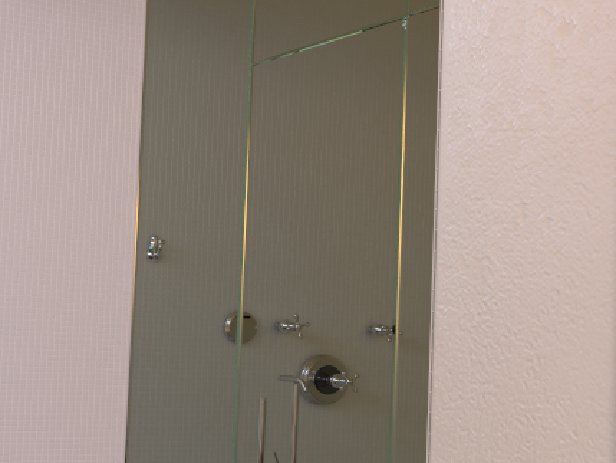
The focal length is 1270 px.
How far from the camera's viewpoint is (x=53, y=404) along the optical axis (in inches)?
151

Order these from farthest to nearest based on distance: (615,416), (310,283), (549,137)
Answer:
(310,283)
(549,137)
(615,416)

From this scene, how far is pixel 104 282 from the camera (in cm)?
395

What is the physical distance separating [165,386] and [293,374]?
694 millimetres

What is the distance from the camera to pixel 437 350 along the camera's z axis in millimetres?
1122

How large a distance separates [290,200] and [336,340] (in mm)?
419

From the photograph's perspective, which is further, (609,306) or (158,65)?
(158,65)

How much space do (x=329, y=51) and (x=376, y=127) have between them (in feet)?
1.00

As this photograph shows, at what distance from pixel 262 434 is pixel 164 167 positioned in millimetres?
987

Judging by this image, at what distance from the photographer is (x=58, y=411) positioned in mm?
3843

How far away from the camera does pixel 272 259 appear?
3.32 metres

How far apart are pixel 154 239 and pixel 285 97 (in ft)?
2.59

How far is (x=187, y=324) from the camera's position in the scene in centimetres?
368

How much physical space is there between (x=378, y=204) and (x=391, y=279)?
18 cm

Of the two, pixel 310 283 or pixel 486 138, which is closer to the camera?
pixel 486 138

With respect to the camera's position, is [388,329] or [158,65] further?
[158,65]

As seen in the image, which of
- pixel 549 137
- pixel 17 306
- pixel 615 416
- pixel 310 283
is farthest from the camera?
pixel 17 306

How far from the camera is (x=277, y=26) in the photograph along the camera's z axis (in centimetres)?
341

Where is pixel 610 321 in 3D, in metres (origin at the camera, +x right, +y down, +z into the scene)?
(0.22, 0.07, 0.96)

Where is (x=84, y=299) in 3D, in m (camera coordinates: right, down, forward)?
(-0.70, 0.21, 3.91)

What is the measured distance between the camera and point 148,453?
151 inches

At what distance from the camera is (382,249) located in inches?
116

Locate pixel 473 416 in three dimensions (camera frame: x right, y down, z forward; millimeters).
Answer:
(137, 155, 1076)
